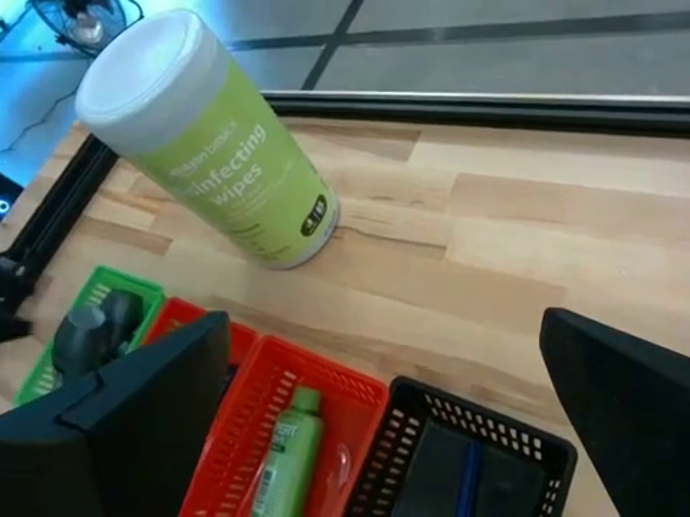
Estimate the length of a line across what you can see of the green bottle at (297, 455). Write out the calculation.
Real size ≈ 3.3 cm
Edge pixels: (271, 449), (316, 460)
Size in pixels = √((316 − 271)² + (460 − 449)²) = 46 px
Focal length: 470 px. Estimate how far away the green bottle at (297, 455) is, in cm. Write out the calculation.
Distance = focal length × real size ÷ size in pixels = 470 × 3.3 ÷ 46 = 33.7 cm
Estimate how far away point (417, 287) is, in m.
0.388
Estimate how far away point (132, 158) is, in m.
0.317
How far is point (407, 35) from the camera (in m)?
1.889
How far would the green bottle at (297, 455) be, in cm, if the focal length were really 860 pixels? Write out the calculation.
Distance = focal length × real size ÷ size in pixels = 860 × 3.3 ÷ 46 = 61.7 cm
